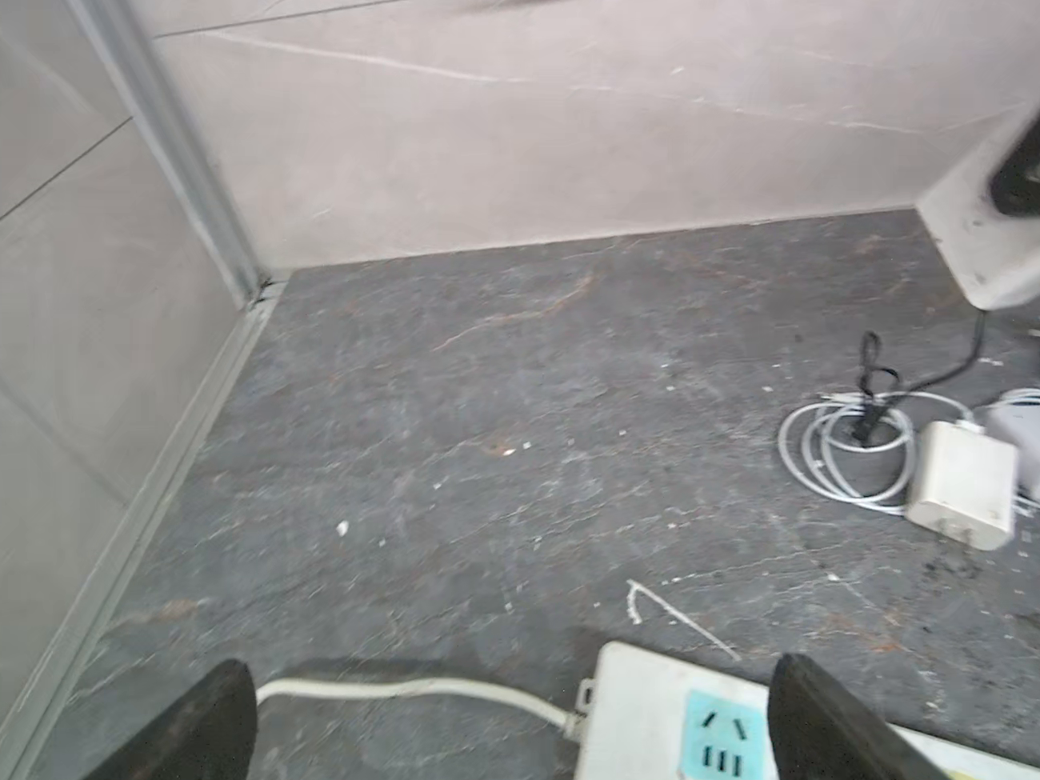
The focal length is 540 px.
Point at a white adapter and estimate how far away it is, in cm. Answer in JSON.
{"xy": [964, 479], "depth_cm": 31.5}
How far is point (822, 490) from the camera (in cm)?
34.5
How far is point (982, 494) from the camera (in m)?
0.309
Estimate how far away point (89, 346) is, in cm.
45.5
